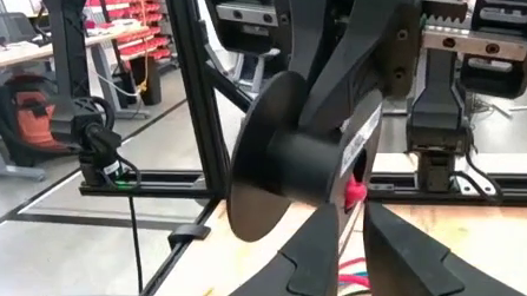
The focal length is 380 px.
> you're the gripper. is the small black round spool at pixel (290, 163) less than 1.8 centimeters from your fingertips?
No.
